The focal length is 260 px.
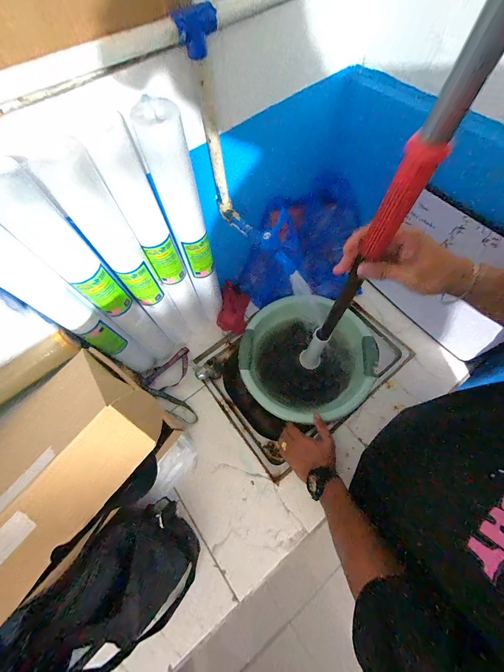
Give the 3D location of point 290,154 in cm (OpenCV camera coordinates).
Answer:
(8.4, -39.4, 57.6)

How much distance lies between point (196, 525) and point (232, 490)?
0.330 ft

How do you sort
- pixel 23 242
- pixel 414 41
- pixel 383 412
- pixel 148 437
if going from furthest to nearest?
pixel 383 412, pixel 414 41, pixel 23 242, pixel 148 437

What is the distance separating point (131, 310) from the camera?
1.772 feet

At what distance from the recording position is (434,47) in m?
0.432

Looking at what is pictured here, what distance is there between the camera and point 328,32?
1.600 ft

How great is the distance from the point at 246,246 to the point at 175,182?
0.314 metres

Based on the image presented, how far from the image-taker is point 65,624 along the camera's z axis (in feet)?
1.371

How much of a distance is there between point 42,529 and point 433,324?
2.766 ft

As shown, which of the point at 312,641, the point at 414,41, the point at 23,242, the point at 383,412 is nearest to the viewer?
the point at 23,242

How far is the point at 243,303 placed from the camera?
0.767m

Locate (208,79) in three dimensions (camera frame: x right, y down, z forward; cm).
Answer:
(-6.2, -36.3, 37.4)

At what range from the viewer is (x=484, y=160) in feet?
1.438

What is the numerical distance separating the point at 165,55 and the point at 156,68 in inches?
0.70

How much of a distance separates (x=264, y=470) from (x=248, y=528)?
4.63 inches

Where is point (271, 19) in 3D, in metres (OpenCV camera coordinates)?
(0.028, -0.447, 0.373)

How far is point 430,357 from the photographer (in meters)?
0.681

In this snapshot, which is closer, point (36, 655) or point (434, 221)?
point (36, 655)

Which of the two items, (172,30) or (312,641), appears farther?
(312,641)

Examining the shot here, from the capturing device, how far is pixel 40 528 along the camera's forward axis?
0.861 feet

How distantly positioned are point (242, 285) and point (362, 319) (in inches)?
13.83

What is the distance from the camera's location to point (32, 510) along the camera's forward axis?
0.262 metres

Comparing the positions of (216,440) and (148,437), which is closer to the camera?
(148,437)
